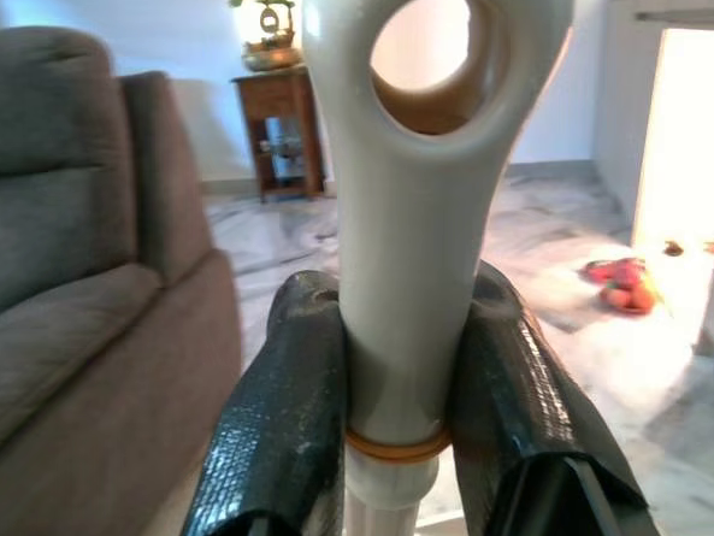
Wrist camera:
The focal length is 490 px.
Query: Pixel (x=376, y=455) or pixel (x=63, y=223), which one's closer? Return JSON.
Result: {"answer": "pixel (x=376, y=455)"}
Query: Pixel (x=437, y=369) or pixel (x=59, y=99), which one's closer? Return JSON.
Result: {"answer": "pixel (x=437, y=369)"}
Query: Pixel (x=455, y=269) or pixel (x=186, y=190), which one's closer? Return JSON.
Result: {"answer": "pixel (x=455, y=269)"}
Query: Judging from the image, how far is pixel (x=376, y=455) from pixel (x=455, y=269) in mm? Return JSON.
Result: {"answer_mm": 42}
Query: What is the Euclidean distance between pixel (x=670, y=481) and pixel (x=186, y=190) in mm? Return JSON.
Result: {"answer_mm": 1076}
Query: How far from the camera would you say pixel (x=670, y=481) is in mm? Return JSON.
Result: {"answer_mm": 918}
Query: What's the as-the-crow-flies distance from pixel (x=437, y=369) to pixel (x=59, y=99) in mm? Return JSON.
Result: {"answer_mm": 883}
